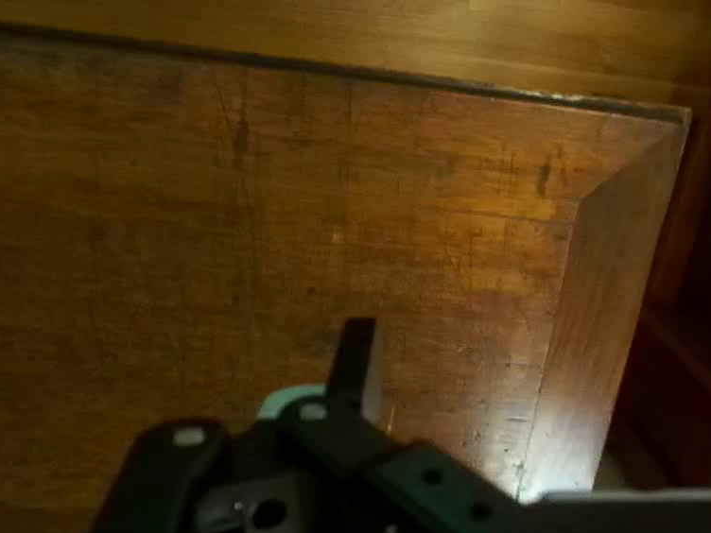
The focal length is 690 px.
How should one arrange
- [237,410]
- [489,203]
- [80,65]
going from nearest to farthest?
1. [80,65]
2. [489,203]
3. [237,410]

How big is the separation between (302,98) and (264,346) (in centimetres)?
15.8

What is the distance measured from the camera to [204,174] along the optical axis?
0.402m

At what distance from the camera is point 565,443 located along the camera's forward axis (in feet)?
1.649

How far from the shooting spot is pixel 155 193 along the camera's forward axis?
1.328ft

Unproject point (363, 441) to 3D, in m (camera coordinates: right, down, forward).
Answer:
(0.001, 0.027, 0.108)

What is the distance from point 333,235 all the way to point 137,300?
0.121m

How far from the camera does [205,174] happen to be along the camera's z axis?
40.2 cm

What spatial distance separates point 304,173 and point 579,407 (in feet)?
0.859

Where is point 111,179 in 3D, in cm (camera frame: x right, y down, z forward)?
(-13.3, -4.8, 40.0)

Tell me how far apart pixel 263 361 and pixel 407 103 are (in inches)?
7.37

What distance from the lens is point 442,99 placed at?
1.279 feet

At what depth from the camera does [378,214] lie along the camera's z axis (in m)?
0.418

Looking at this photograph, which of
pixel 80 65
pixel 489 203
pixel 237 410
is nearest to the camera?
pixel 80 65

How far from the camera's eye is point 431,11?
1098 millimetres

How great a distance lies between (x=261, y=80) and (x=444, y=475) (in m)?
0.323

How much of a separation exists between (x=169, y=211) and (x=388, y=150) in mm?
129

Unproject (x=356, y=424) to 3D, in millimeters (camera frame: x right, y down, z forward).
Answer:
(0, 26, 113)

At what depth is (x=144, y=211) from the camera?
40.9 centimetres

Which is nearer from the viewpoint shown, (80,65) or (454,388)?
(80,65)

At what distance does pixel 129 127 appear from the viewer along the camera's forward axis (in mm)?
389

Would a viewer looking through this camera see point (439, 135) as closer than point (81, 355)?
Yes

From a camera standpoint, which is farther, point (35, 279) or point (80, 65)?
point (35, 279)
